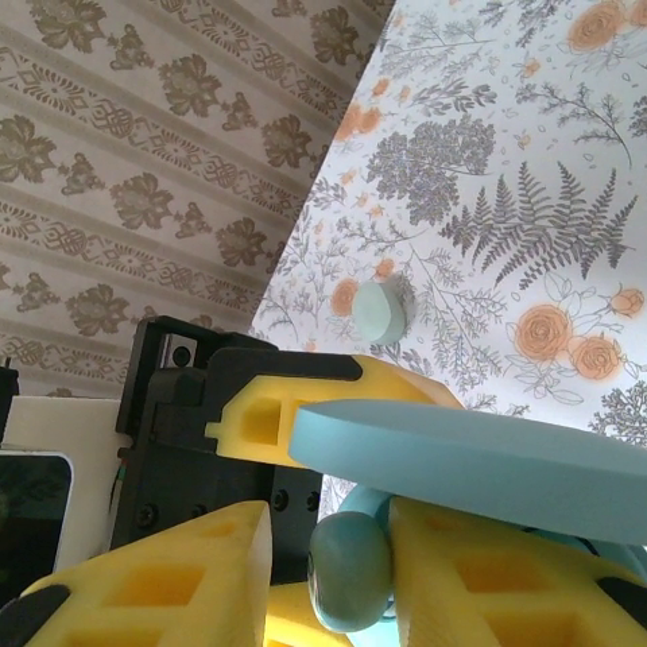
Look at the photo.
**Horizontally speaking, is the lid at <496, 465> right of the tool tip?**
Yes.

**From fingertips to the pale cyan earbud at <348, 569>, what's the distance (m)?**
0.011 m.

